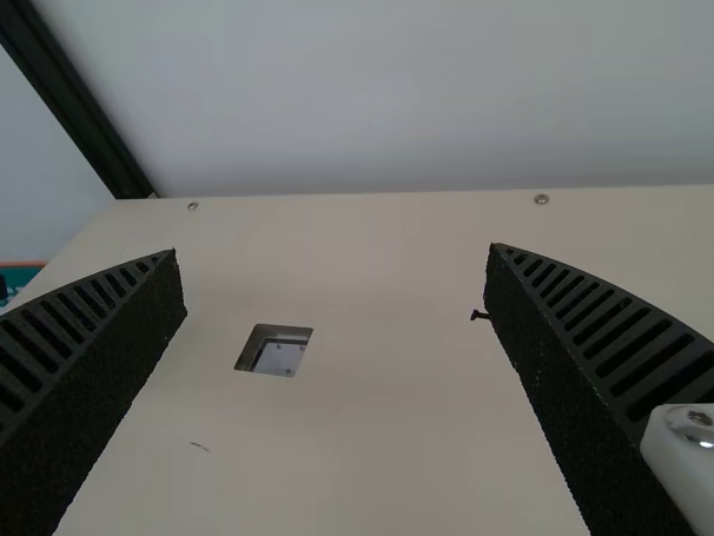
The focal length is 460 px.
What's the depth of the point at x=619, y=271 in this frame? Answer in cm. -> 38.1 cm
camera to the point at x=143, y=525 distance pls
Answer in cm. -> 33.4 cm
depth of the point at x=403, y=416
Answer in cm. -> 34.3 cm
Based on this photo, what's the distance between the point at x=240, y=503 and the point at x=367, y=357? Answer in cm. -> 14.2 cm
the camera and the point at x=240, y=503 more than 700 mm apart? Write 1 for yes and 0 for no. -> 0
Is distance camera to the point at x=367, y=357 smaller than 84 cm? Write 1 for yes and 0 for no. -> 1
